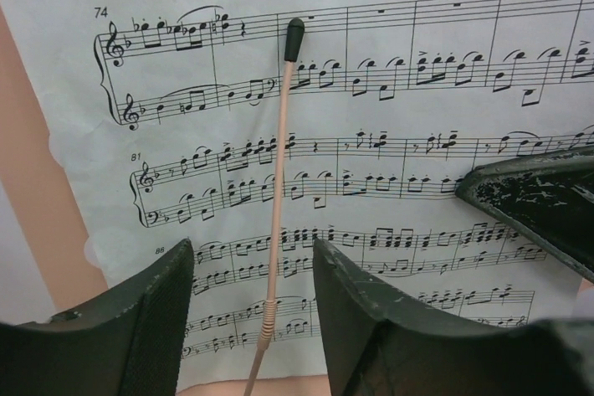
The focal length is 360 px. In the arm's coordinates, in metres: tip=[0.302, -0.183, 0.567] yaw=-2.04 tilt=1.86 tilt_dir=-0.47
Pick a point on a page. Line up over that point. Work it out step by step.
Page: pixel (446, 87)
Spot straight below the gripper: (252, 337)
Gap right in the image ≈ 0.067 m
Gap up in the image ≈ 0.014 m
Image right, in the arm's axes = (cos(yaw), sin(yaw)) = (cos(-2.04), sin(-2.04)) = (-0.452, -0.892)
Image up, in the arm's axes = (-sin(yaw), cos(yaw)) = (0.892, -0.452)
Move = gap right · image right + gap up · image up = 0.067 · (-0.452, -0.892) + 0.014 · (0.892, -0.452) = (-0.018, -0.066) m
Goal = tip + move = (0.302, -0.183) + (-0.018, -0.066) = (0.284, -0.249) m
Distance to move = √((-0.018)² + (-0.066)²) = 0.068 m
Already lined up (within 0.02 m)? 0.068 ≥ 0.02, so no
